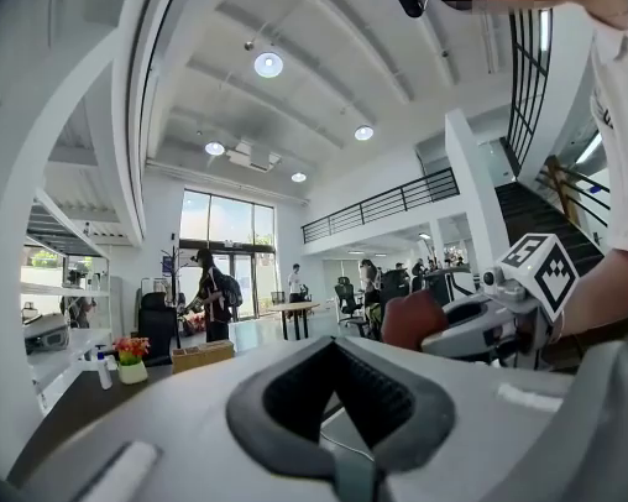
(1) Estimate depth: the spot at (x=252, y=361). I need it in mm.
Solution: 81 millimeters
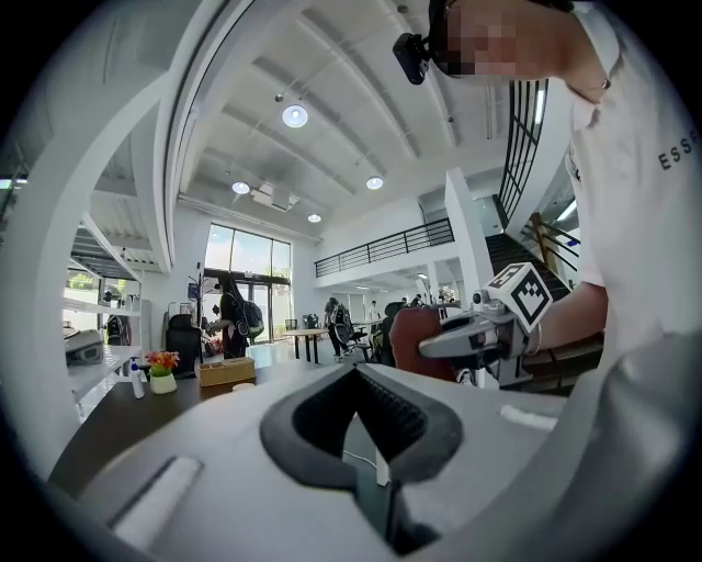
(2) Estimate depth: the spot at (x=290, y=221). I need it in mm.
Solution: 6548 millimeters
